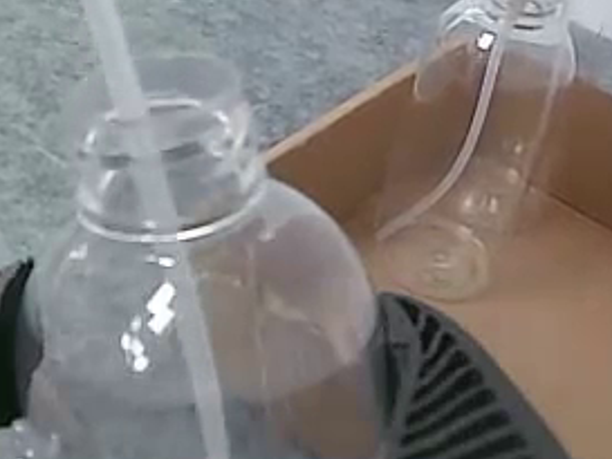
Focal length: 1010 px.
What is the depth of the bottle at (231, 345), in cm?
11.6
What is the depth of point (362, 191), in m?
0.344
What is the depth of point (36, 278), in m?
0.122
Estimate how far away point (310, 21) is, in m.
0.453
